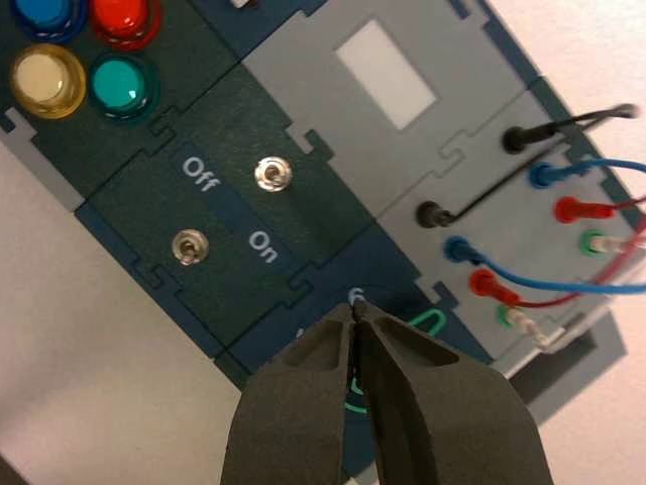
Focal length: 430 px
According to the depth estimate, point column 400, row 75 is 8.0 inches from the camera.
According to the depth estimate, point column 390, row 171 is 8.2 inches from the camera.
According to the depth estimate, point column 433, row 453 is 2.7 inches from the camera.
